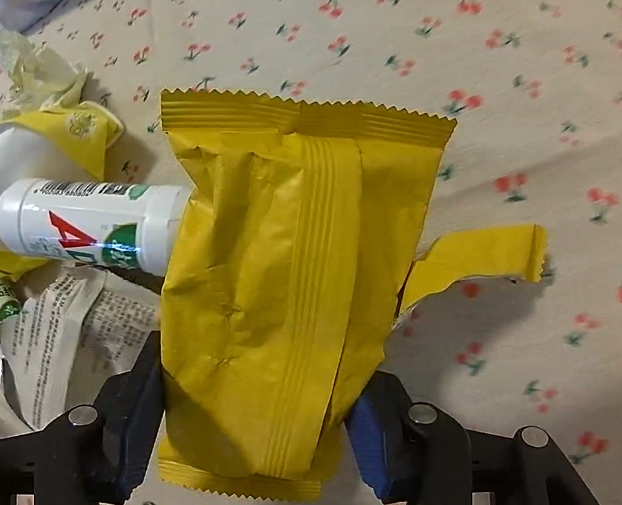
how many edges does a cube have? a cube has twelve edges.
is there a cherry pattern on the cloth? yes, the pale cloth is dotted with little red cherries.
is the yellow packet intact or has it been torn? torn, with a strip hanging off
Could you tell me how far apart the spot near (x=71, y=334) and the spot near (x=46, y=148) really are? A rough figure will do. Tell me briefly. About 87 millimetres apart.
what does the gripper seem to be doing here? picking up or holding a wrapper
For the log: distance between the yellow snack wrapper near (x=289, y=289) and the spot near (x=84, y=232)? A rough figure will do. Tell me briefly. Roughly 101 millimetres in a straight line.
